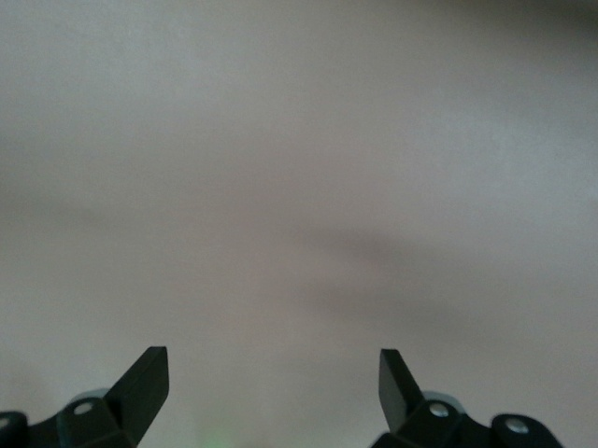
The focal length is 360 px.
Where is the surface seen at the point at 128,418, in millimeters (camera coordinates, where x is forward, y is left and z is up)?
(116, 56, -63)

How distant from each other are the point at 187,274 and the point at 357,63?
398mm

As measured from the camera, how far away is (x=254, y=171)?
52.7 centimetres

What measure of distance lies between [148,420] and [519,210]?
1.963 feet

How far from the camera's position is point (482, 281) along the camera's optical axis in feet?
1.925

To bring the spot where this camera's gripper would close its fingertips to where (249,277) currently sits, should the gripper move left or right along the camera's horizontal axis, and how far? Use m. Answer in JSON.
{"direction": "left", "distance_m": 0.069}

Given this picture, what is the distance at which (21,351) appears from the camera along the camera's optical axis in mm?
568

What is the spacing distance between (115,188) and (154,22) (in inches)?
9.14

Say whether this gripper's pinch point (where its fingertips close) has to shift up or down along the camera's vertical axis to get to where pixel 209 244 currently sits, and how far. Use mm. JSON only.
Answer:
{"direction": "up", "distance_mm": 32}

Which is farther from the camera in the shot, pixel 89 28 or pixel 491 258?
pixel 491 258

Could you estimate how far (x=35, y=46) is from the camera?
474mm

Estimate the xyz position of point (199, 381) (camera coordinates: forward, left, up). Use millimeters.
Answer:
(597, 169, -259)

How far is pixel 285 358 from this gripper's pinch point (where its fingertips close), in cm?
46.2

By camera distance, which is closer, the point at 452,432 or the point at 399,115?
the point at 452,432

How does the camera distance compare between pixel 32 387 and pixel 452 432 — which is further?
pixel 32 387

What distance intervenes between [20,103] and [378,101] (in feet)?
1.623

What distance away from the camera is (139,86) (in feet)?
1.614

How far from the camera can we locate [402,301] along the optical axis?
1.924ft

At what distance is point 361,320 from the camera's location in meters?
0.589

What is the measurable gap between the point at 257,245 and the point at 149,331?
22.5 centimetres

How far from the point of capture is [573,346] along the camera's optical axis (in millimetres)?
624

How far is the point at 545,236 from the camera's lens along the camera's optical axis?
0.576 m

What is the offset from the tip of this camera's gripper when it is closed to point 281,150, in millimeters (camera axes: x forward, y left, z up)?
(359, 18, 168)

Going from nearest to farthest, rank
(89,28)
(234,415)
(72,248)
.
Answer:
1. (89,28)
2. (72,248)
3. (234,415)

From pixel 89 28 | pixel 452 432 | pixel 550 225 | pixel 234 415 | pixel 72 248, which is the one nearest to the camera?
pixel 452 432

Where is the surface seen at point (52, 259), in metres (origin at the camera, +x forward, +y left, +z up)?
(0.538, 0.373, -0.052)

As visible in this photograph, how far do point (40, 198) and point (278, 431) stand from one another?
0.535 meters
